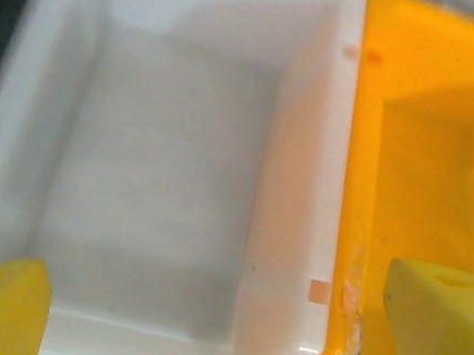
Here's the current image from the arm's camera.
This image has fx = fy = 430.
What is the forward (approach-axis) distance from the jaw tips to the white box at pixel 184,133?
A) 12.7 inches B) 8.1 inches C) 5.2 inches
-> C) 5.2 inches
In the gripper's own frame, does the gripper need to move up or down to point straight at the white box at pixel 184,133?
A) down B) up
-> A) down
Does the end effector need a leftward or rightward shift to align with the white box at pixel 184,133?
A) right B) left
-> B) left
